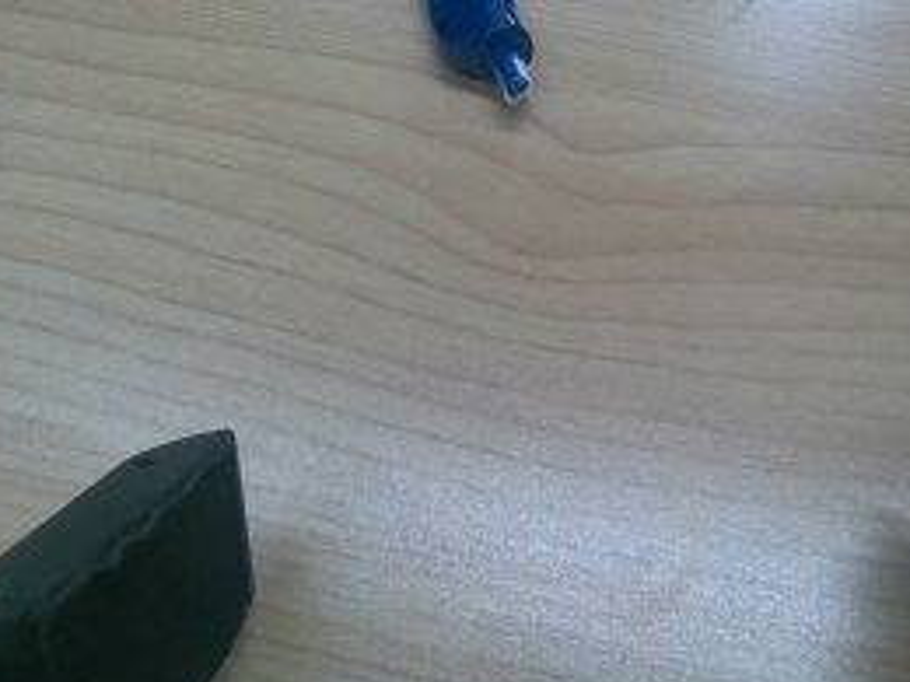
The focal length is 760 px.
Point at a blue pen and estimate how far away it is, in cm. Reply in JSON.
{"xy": [484, 36], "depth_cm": 13.6}
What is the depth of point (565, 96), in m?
0.141
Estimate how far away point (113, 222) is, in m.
0.129
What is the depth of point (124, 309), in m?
0.121
